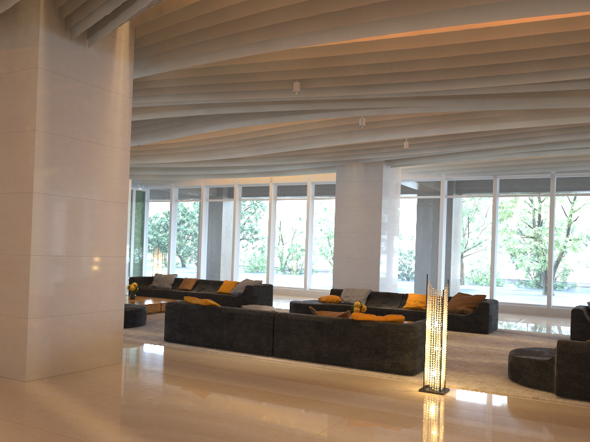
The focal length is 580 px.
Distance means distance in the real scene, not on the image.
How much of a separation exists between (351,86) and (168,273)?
14.0 m

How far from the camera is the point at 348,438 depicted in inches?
167

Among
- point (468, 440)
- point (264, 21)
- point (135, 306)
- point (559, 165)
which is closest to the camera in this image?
point (468, 440)

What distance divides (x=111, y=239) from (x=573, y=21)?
18.4 ft

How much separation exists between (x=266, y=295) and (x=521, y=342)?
5841 mm

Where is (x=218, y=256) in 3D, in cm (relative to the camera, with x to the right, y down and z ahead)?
(-257, 119, 1948)

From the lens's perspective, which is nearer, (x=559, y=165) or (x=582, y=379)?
(x=582, y=379)

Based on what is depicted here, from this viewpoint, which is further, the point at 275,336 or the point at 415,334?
the point at 275,336

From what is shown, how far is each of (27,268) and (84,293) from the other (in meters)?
0.73

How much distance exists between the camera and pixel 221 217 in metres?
19.5

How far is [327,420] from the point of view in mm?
4697

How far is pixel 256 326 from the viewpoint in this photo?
24.5ft

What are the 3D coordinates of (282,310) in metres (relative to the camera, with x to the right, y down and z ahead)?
(-0.27, 2.04, 13.05)

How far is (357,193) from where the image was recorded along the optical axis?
14121mm

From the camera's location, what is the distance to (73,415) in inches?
182

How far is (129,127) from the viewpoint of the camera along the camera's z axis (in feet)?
22.7

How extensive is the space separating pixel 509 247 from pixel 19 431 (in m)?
13.0

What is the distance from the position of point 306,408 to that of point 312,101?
16.3 feet

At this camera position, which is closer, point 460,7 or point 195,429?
point 195,429

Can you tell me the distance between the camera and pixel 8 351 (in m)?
5.87

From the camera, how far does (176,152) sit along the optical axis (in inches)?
566

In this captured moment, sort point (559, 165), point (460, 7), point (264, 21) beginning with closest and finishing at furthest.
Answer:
point (460, 7) < point (264, 21) < point (559, 165)

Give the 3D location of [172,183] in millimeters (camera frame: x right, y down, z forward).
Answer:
(-4272, -1292, 20409)
